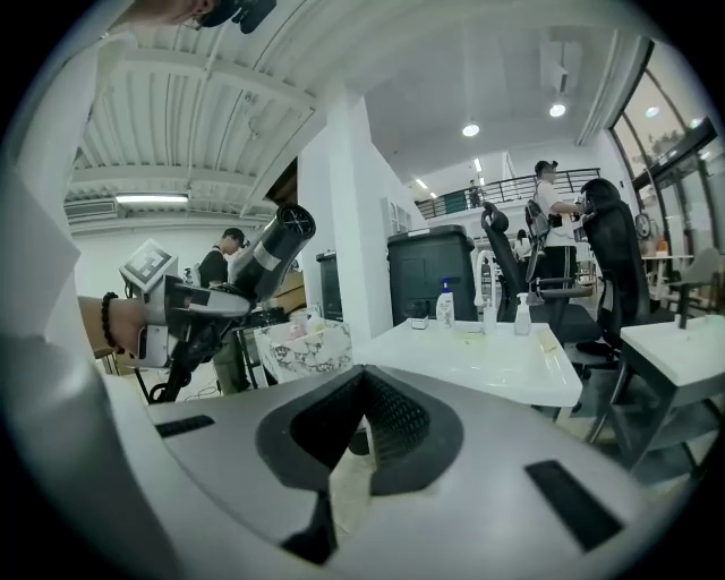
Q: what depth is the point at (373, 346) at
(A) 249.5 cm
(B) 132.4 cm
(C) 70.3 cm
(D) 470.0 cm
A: (C)
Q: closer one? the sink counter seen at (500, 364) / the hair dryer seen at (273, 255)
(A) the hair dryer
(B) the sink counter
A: (A)
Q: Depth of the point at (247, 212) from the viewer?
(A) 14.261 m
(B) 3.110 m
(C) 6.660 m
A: (B)
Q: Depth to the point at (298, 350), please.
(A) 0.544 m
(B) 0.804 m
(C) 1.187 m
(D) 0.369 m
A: (B)
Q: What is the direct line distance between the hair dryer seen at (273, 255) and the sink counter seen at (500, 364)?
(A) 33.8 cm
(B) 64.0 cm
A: (B)
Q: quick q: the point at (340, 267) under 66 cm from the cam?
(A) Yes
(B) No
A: (B)
